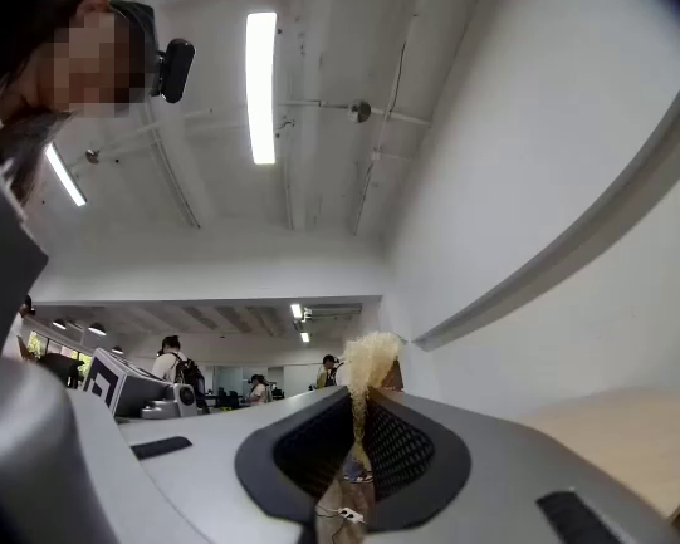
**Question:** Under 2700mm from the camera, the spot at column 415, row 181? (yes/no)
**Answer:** Yes

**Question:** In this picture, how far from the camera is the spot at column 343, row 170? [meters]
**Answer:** Roughly 2.21m from the viewpoint.

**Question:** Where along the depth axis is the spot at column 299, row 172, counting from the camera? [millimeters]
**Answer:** Somewhere near 2138mm.

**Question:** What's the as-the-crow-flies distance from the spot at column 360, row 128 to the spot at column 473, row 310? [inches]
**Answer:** Around 81in, point to point.

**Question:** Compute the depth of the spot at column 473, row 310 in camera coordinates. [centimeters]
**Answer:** 122cm.

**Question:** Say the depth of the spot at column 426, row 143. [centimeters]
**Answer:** The depth is 156cm.

